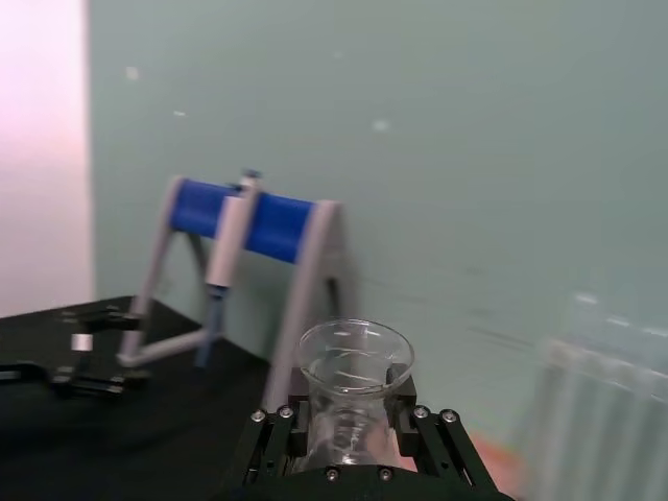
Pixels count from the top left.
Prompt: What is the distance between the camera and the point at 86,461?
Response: ~39.7 cm

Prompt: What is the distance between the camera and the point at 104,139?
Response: ~90.6 cm

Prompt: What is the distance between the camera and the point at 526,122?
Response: ~37.2 cm

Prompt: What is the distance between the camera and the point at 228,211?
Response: ~46.3 cm

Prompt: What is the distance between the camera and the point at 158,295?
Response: ~83.2 cm

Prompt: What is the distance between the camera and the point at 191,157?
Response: ~71.3 cm

